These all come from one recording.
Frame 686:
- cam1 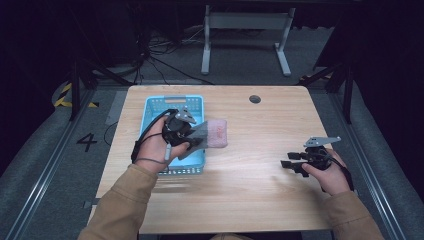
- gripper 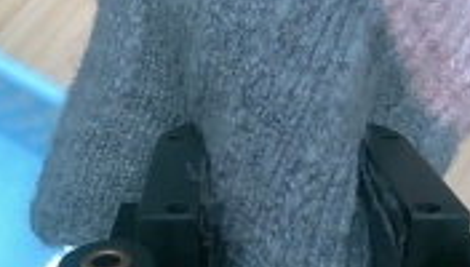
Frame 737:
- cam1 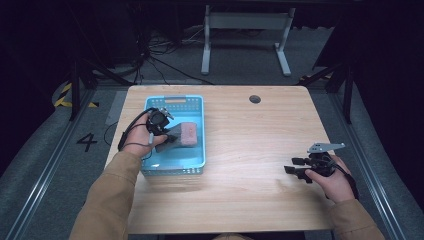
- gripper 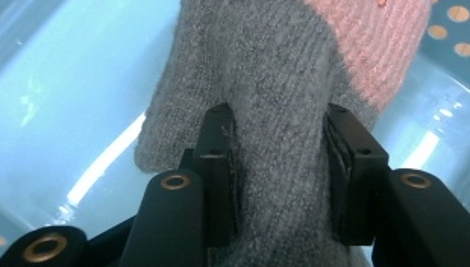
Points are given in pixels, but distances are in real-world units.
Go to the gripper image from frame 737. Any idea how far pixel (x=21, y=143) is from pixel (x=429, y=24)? Around 21.1 cm.
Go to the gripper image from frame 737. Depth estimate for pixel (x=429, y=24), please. Around 15.2 cm.
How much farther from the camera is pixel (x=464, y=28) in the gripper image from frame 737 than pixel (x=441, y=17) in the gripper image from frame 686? 2.1 cm.
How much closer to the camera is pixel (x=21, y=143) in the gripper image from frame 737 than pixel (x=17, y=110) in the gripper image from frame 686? 6.9 cm.
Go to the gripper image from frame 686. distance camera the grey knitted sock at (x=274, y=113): Around 9.8 cm.
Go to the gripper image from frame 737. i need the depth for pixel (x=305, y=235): Around 8.5 cm.
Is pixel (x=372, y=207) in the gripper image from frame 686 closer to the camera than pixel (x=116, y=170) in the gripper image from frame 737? Yes.
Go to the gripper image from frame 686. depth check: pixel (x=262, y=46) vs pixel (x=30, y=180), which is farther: Pixel (x=30, y=180).
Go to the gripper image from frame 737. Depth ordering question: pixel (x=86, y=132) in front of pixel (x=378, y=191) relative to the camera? No.
